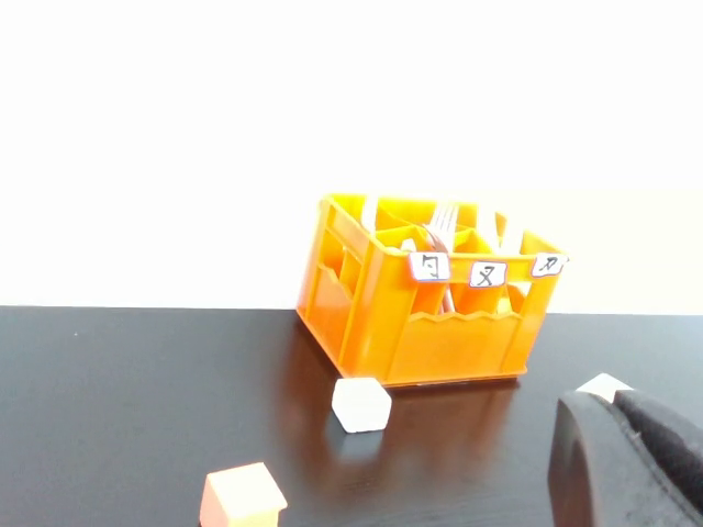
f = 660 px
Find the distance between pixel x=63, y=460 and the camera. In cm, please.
43.2cm.
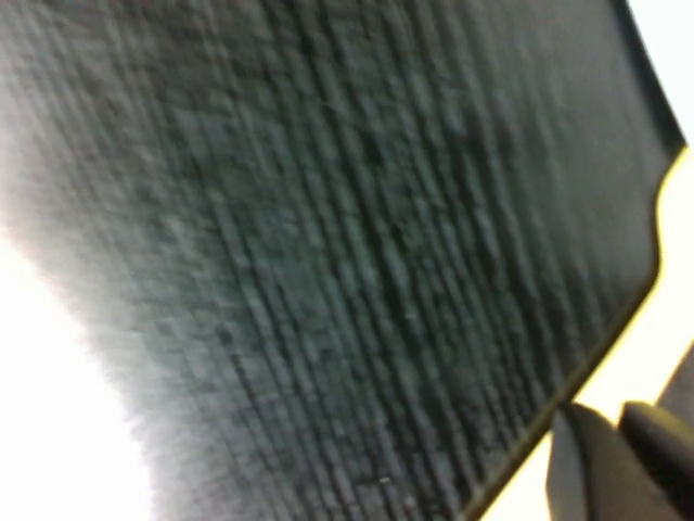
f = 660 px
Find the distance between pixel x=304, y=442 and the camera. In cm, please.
15.9cm.
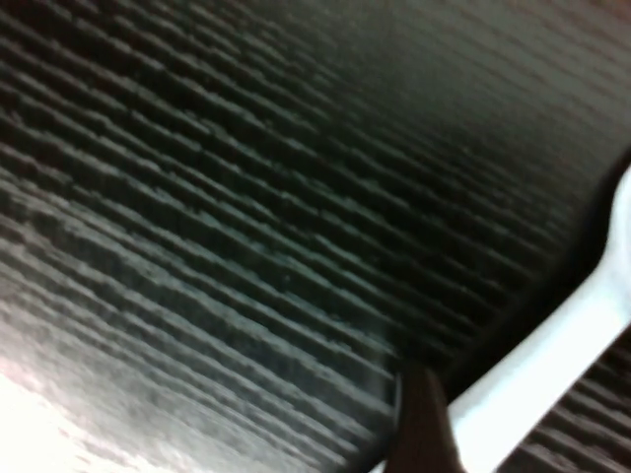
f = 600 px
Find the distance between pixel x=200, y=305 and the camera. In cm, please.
13.2cm.
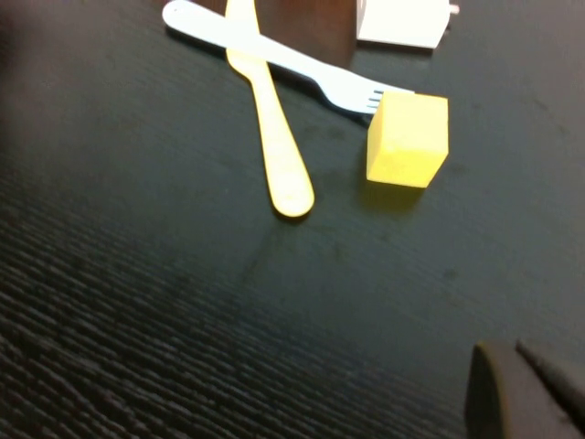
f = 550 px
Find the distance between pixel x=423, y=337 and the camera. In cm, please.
28.3cm.
